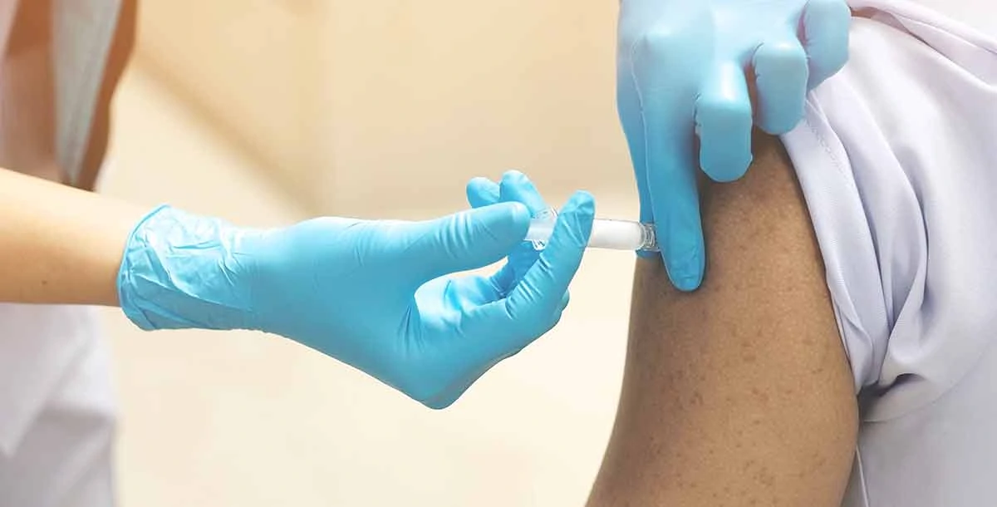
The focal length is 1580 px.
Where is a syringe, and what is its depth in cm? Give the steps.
Location: (599, 233)
Endpoints: (529, 228), (656, 239)
Span in pixels = √((656 − 529)² + (239 − 228)²) = 127 px
Physical span ≈ 4.9 cm
Distance from the camera = focal length × physical span / span in pixels = 1580 × 4.9 / 127 = 61.0 cm
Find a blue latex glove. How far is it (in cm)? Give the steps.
Location: (365, 287)
Endpoints: (119, 278), (565, 294)
Span in pixels = √((565 − 119)² + (294 − 278)²) = 446 px
Physical span ≈ 17.7 cm
Distance from the camera = focal length × physical span / span in pixels = 1580 × 17.7 / 446 = 62.7 cm
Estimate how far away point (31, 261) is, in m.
0.628
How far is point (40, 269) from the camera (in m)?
0.629
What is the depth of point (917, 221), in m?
0.557
